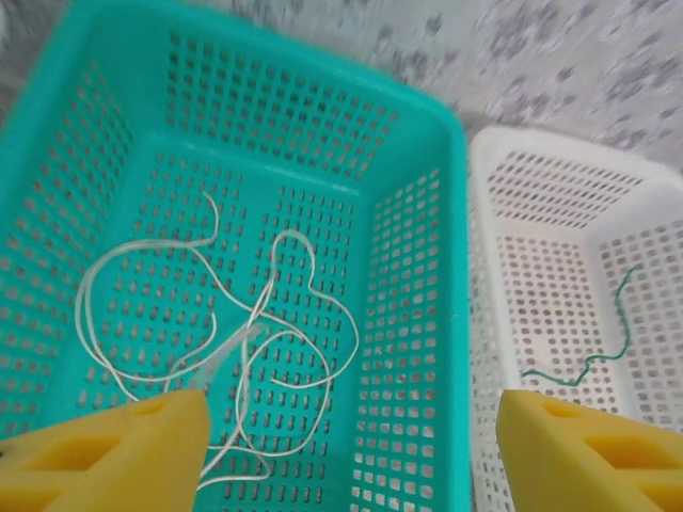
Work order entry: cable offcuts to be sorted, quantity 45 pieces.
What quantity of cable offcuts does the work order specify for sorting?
45 pieces
Please tell me the depth of the teal basket seen at (415, 212) as seen from the camera. Roughly is fine.
318 mm.
Say the depth of the point at (313, 20). Roughly is fine.
280 mm from the camera.
How far are the point at (583, 59) and the teal basket seen at (415, 212) from each other? Roughly is fine.
Just about 166 mm.
Give me the depth of the point at (553, 236). Roughly is fine.
Somewhere near 451 mm.
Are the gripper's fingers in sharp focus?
No, the gripper's fingers appear blurred at the lower edge of the image.
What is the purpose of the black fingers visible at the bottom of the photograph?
The fingers at the bottom are yellow rather than black, and they appear to belong to the gripper.
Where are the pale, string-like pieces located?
They are lying inside the larger basket on the left.
